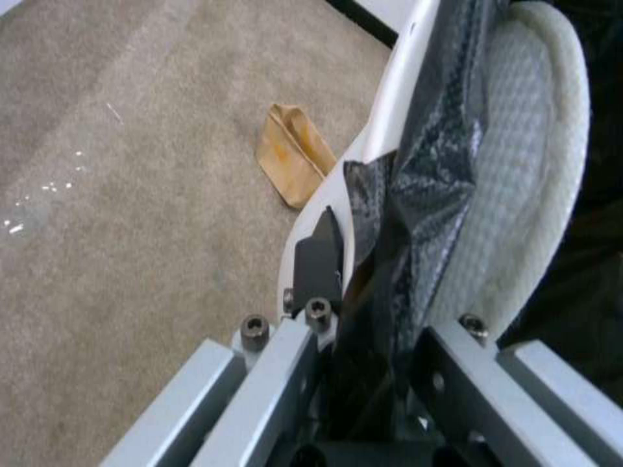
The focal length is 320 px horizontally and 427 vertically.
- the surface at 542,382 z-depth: 7.4 cm
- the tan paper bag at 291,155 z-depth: 60.9 cm
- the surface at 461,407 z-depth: 7.8 cm
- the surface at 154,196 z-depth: 49.0 cm
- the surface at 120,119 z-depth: 52.2 cm
